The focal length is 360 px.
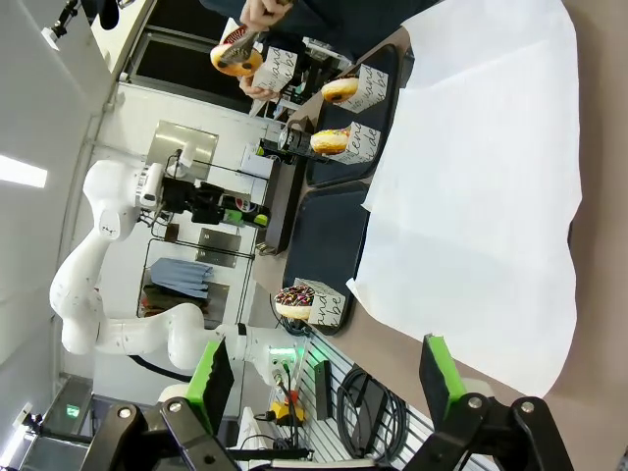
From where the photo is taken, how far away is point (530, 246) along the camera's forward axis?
0.26m

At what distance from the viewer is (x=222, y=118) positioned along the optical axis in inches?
143.99

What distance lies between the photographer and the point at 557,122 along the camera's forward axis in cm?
24.5

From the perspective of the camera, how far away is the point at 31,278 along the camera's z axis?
2523mm

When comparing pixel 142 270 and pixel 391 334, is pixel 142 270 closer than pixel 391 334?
No

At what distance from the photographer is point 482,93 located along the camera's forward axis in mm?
343

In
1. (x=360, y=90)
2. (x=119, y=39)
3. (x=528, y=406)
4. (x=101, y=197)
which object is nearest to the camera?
(x=528, y=406)

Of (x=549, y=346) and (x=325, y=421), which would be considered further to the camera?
(x=325, y=421)

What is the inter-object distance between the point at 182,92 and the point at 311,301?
373.3 centimetres

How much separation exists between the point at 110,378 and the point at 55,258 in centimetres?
147.9

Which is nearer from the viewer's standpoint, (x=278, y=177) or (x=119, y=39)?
(x=278, y=177)

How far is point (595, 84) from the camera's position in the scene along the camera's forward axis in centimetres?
21.7

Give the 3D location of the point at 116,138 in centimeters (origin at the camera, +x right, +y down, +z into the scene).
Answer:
(-217.0, -113.4, 335.5)

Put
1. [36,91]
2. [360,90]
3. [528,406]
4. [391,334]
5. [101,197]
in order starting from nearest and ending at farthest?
[528,406] < [391,334] < [360,90] < [101,197] < [36,91]

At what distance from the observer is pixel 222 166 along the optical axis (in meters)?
3.72

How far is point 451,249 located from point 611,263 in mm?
176

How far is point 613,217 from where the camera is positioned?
20.0 cm

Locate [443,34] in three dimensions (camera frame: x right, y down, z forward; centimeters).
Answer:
(17.4, -28.1, 40.2)

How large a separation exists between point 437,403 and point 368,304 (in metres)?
0.34

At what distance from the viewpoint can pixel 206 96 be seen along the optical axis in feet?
11.80

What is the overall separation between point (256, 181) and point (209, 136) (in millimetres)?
742

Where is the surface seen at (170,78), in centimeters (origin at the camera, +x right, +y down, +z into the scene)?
(-161.6, -182.9, 346.0)

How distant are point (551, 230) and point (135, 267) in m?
3.88
